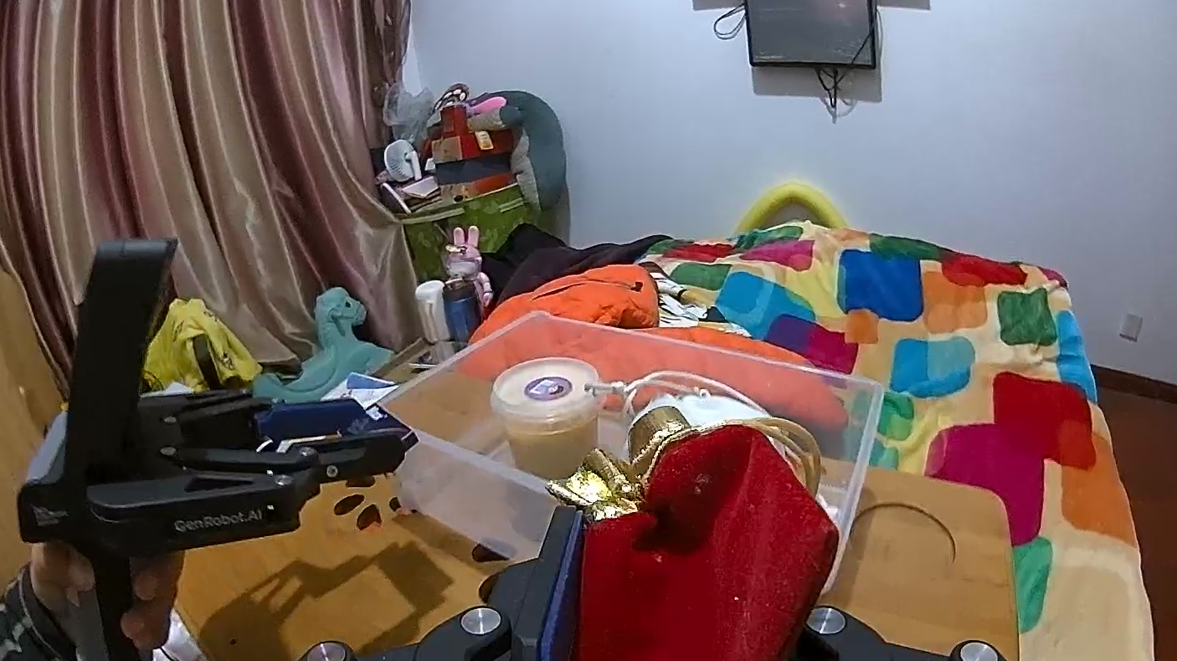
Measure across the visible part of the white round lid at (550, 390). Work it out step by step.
Real size ~ 5.7 cm
Edge pixels: (493, 390), (588, 390)
Size in the image = 588 - 493 = 95 px
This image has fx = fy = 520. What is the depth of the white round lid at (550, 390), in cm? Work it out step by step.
Distance from the camera = focal length * real size / size in the image = 520 * 5.7 / 95 = 31.2 cm
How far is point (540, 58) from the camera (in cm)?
165.4
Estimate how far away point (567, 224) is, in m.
2.029
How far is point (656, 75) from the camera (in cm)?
154.4
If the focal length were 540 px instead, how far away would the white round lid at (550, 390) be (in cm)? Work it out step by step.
Distance from the camera = focal length * real size / size in the image = 540 * 5.7 / 95 = 32.4 cm
